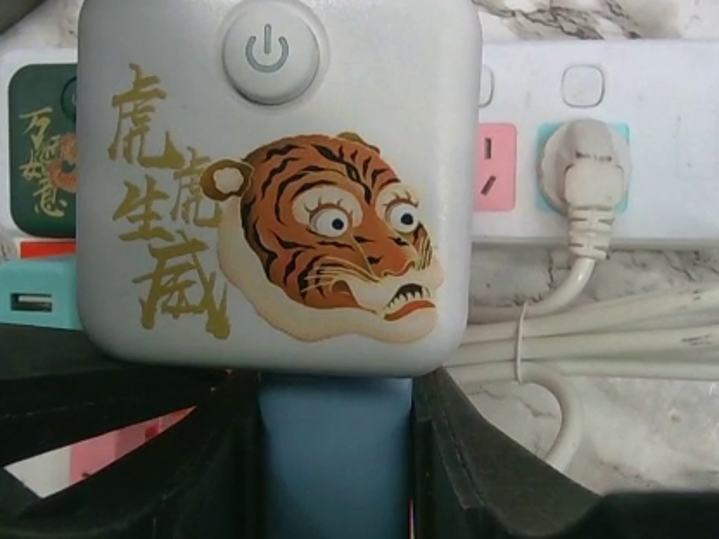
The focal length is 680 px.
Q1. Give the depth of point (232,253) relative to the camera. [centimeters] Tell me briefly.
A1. Along the camera's viewing axis, point (232,253) is 9.4 cm out.

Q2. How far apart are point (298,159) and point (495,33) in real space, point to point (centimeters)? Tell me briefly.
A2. The distance of point (298,159) from point (495,33) is about 23.8 cm.

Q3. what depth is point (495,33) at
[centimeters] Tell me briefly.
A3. Seen from the camera, point (495,33) lies at a depth of 30.2 cm.

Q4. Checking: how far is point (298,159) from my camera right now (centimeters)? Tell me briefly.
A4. From the lens, point (298,159) is about 9.2 cm away.

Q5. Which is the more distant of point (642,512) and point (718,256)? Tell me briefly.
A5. As for point (642,512) and point (718,256), the farther away is point (718,256).

